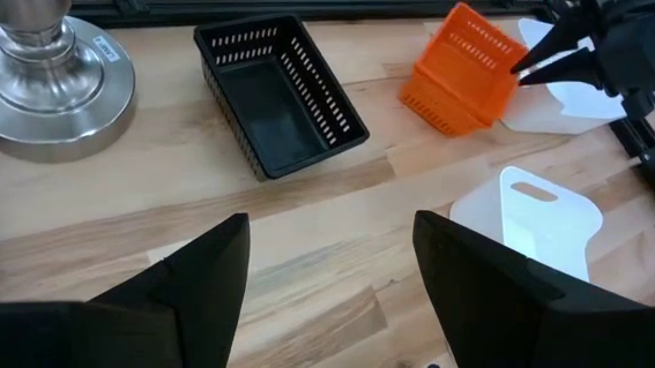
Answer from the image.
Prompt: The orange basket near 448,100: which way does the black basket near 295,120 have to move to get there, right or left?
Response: right

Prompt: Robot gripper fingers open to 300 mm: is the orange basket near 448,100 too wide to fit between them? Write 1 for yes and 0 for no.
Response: 0

